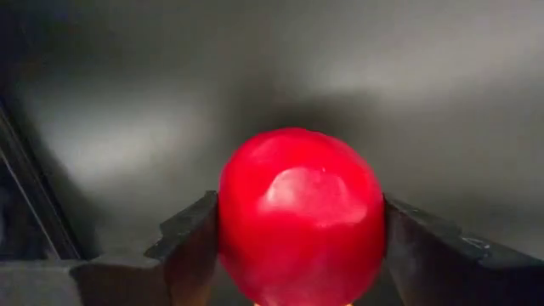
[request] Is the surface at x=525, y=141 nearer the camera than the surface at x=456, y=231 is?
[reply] no
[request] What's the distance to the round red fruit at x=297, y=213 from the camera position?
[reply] approximately 3.3 in
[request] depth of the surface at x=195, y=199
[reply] approximately 7.9 in
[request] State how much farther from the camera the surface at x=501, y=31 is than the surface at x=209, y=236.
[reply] approximately 3.2 in
